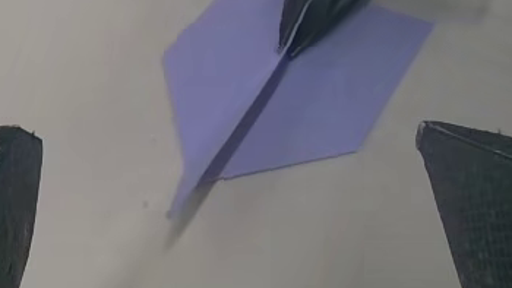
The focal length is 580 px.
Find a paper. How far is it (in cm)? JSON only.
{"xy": [325, 101], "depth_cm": 23.3}
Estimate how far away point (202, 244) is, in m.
0.203
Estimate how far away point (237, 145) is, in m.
0.227
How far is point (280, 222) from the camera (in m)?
0.201
